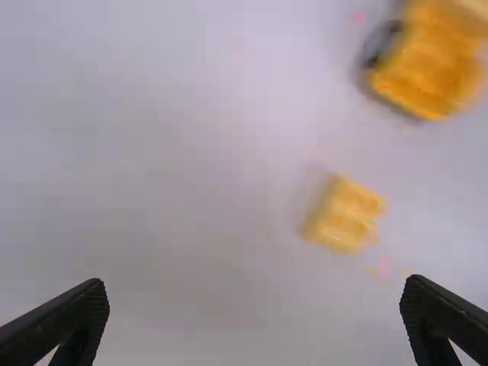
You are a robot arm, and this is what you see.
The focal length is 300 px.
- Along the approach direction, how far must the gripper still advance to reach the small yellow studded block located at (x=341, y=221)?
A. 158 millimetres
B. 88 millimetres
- B. 88 millimetres
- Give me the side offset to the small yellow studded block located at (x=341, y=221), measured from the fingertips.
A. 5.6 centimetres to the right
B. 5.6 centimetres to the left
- A. 5.6 centimetres to the right
